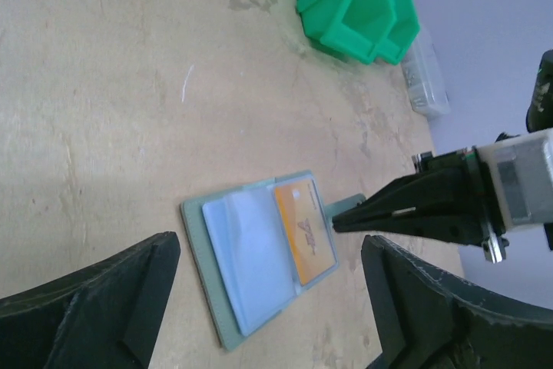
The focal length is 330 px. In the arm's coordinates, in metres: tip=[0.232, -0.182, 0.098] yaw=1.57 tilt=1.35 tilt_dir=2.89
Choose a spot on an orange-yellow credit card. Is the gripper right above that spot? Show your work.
Orange-yellow credit card: pixel (296, 195)
Where the gripper would land: (165, 264)
Gap right in the picture ≈ 0.108 m
Gap up in the picture ≈ 0.073 m
Picture right, in the arm's axes = (cos(yaw), sin(yaw)) = (cos(1.57), sin(1.57)) = (0.001, 1.000)
Picture up, in the arm's axes = (-sin(yaw), cos(yaw)) = (-1.000, 0.001)
Move = gap right × picture right + gap up × picture up = 0.108 × (0.001, 1.000) + 0.073 × (-1.000, 0.001) = (-0.073, 0.108) m
New position = tip + move = (0.232, -0.182) + (-0.073, 0.108) = (0.159, -0.074) m
Distance to move = √((-0.073)² + 0.108²) = 0.130 m
Lined up (within 0.02 m)? 0.130 ≥ 0.02, so no
